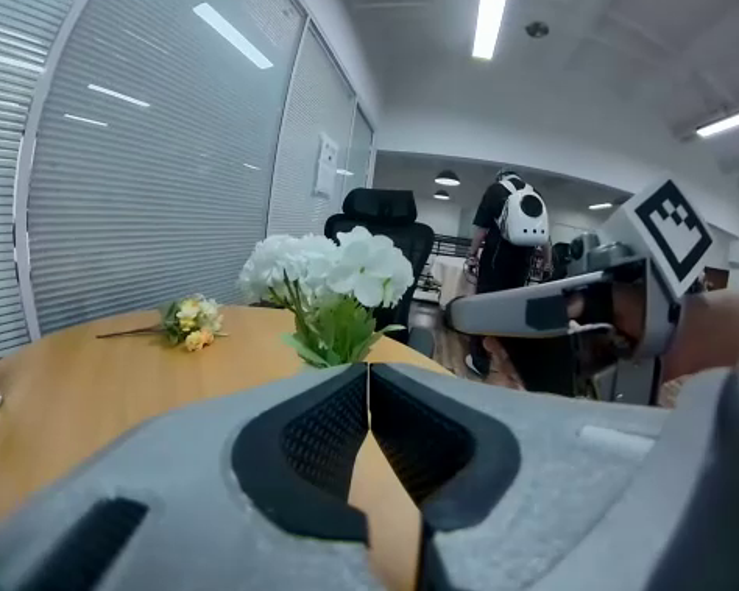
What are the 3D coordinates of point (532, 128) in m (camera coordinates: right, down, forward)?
(2.270, -2.177, 2.304)

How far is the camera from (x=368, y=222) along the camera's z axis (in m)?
1.051

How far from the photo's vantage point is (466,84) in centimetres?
230.2

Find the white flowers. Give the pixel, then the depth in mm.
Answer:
(331,270), 143 mm

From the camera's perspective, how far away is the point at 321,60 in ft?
3.797

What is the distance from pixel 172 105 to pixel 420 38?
3.229 m

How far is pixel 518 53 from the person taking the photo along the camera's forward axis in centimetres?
183.0

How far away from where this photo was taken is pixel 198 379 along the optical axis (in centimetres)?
39.7

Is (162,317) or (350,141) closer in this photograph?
(162,317)

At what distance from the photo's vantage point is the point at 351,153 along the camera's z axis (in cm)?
215.5

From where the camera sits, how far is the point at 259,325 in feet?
2.149

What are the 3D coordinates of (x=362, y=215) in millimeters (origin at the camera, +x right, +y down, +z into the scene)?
(-33, -371, 1054)

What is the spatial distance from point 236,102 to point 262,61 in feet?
0.982

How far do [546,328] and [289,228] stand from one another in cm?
155.8

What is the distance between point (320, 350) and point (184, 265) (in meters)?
0.948

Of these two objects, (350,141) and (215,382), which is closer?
(215,382)

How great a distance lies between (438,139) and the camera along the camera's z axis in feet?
8.805

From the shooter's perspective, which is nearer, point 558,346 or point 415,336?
point 558,346
